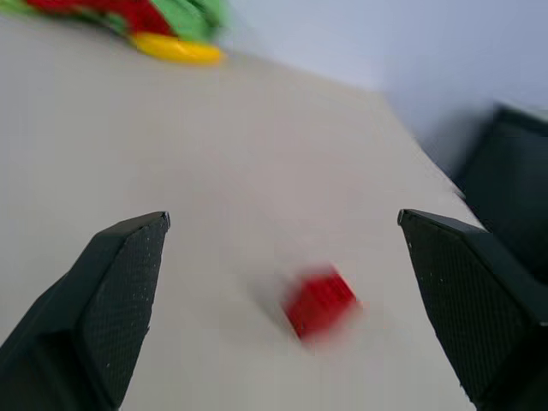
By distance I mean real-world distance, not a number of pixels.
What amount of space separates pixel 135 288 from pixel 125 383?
2.0 centimetres

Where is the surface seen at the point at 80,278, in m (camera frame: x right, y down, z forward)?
(-0.036, 0.014, 0.063)

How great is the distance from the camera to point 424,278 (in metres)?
0.09

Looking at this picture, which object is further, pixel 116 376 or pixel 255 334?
pixel 255 334

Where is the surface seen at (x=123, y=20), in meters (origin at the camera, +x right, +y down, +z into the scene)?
(-0.233, -0.294, 0.535)

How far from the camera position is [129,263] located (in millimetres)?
75

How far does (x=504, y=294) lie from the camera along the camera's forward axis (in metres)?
0.06

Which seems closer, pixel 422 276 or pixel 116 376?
pixel 116 376

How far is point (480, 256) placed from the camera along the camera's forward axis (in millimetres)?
68

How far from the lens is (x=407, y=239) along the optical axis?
102 mm

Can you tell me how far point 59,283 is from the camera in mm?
62

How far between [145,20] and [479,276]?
61.0 cm

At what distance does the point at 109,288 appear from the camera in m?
0.06

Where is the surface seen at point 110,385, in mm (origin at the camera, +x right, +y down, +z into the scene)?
(-31, 36, 65)

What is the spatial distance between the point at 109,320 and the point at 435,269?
0.07m

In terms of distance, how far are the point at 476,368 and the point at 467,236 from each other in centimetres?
2.7

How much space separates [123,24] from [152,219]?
0.57 m

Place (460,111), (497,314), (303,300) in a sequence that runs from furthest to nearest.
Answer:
(460,111) → (303,300) → (497,314)

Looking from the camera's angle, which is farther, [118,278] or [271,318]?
[271,318]

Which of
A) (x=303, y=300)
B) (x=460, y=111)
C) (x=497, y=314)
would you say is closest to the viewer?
(x=497, y=314)

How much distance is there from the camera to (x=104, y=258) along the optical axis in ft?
0.22

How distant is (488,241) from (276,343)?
0.526 feet

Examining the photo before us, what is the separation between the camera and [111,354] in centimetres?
6.5
